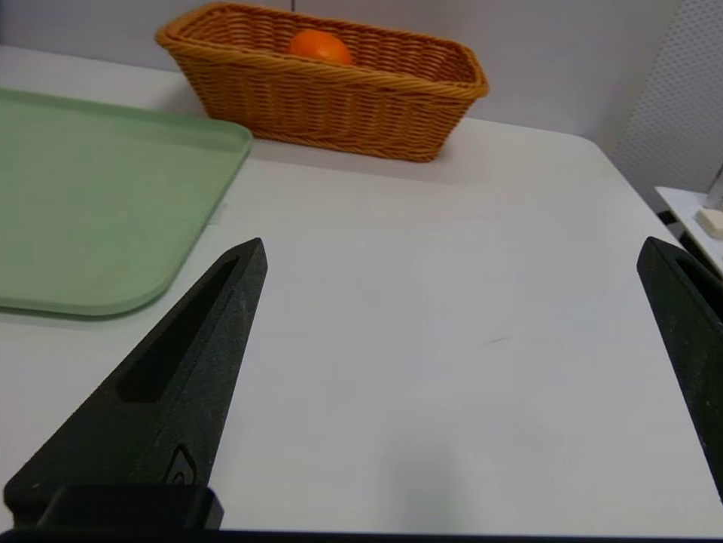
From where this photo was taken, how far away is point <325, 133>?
47.7cm
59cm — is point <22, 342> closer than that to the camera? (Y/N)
Y
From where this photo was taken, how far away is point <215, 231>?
35.1cm
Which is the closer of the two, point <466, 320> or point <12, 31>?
point <466, 320>
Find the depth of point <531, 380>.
27.0cm
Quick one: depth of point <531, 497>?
21.3cm
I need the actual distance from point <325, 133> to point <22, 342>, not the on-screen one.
30.7cm
